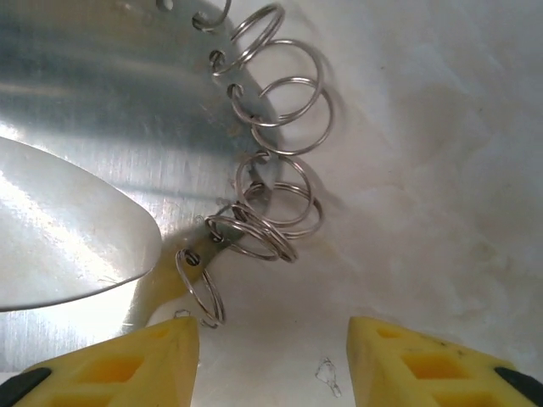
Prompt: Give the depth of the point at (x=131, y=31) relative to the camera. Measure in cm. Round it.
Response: Somewhere near 9 centimetres.

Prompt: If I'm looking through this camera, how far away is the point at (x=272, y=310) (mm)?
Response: Its depth is about 107 millimetres.

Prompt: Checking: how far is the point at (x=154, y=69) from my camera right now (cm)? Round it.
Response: It's about 9 centimetres away.

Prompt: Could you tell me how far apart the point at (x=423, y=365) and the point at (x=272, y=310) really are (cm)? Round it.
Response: My estimate is 5 centimetres.

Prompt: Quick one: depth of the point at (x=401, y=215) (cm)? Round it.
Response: It's roughly 11 centimetres from the lens.

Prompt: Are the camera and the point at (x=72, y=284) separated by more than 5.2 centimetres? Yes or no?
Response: yes

